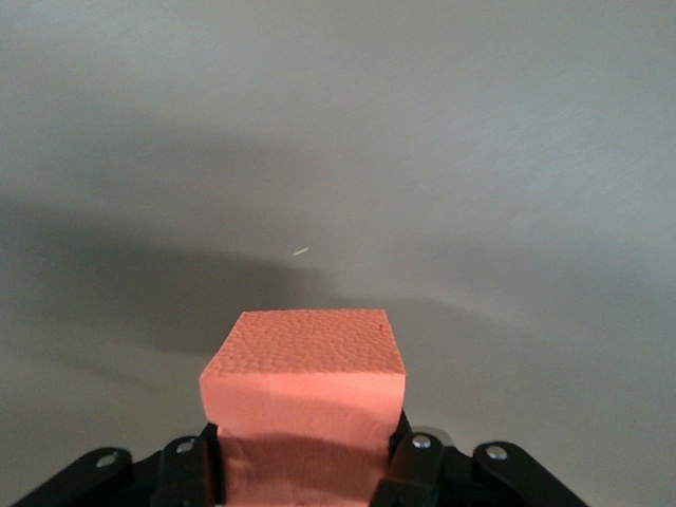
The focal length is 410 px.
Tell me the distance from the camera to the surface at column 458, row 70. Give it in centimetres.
~21.5 cm
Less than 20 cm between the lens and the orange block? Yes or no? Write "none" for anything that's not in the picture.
Yes
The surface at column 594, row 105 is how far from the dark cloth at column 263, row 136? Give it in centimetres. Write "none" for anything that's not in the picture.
none
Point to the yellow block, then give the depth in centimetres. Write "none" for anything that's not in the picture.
none
